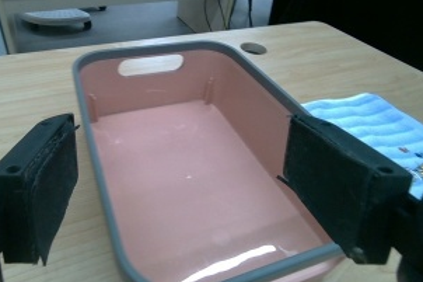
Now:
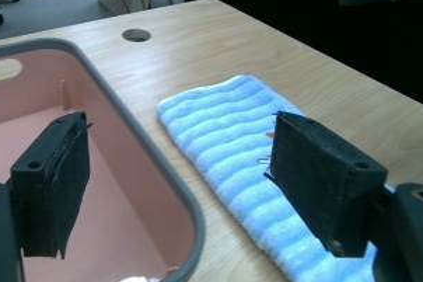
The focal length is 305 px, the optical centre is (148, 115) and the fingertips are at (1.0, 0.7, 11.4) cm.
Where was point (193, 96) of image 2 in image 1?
[323, 106]
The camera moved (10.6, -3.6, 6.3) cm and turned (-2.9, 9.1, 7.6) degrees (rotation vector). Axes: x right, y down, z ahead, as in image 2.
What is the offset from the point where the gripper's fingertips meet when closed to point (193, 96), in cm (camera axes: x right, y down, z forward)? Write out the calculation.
In image 1: (323, 106)
Lens distortion: small
Corrected for the turn = (323, 106) rotated by (2.9, -9.1, -7.6) degrees = (261, 73)
Shift in x = 261 - 193 = 68 px
Pixels from centre = 261 - 148 = 113 px
Depth = (focal length × move right - pixels from centre × move ahead) / shift = (305 × 10.6 - 113 × 6.3) / 68 = (3233 - 711.9) / 68 = 2521.1 / 68 = 37.1 cm
Right of the camera = (x - centre x) × depth / focal length = (193 - 148) × 37.1 / 305 = 5.5 cm
Down from the camera = (y - centre y) × depth / focal length = (96 - 115) × 37.1 / 305 = -2.3 cm
From the fingertips = (right, down, depth) - fingertips = (5.5, -2.3, 37.1) - (1.0, 0.7, 11.4) = (4.5, -3.0, 25.7) cm
Would closing now pinch that exact spot? no
